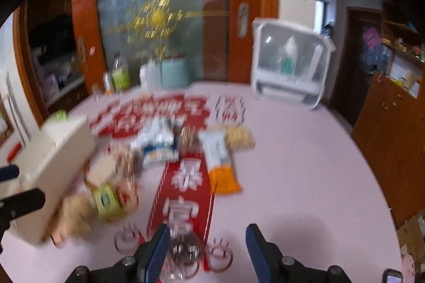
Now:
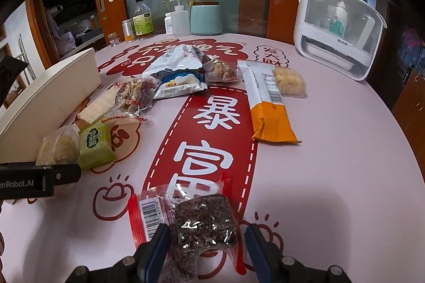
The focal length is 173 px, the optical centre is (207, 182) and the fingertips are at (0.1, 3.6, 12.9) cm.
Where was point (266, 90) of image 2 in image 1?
[218, 156]
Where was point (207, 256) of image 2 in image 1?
[188, 265]
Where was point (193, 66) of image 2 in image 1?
[167, 140]
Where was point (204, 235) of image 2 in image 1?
[184, 253]
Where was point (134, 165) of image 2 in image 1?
[138, 217]
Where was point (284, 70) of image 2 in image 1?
[234, 130]
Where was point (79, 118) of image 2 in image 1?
[89, 181]
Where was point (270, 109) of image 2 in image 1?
[220, 172]
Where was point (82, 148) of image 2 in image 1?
[99, 208]
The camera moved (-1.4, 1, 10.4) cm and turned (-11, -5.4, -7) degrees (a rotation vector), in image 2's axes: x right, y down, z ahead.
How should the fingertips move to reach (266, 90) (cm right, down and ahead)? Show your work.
Same point in image 1: (218, 156)
Lens distortion: too large to triangulate
Depth by eye: about 16.8 cm
Right of the camera: about 6.7 cm
Down from the camera: about -10.5 cm
From the fingertips = (right, down, depth) - fingertips = (6.7, -10.5, 16.8) - (0.1, 3.6, 12.9) = (6.6, -14.1, 3.9) cm
Between the fingers? no
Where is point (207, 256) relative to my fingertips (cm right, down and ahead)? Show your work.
Same point in image 1: (188, 265)
Lens distortion: too large to triangulate
Depth by eye: about 11.7 cm
Right of the camera: about -0.1 cm
Down from the camera: about 5.3 cm
From the fingertips = (right, down, depth) - fingertips = (-0.1, 5.3, 11.7) - (0.1, 3.6, 12.9) = (-0.2, 1.7, -1.2) cm
Between the fingers? maybe
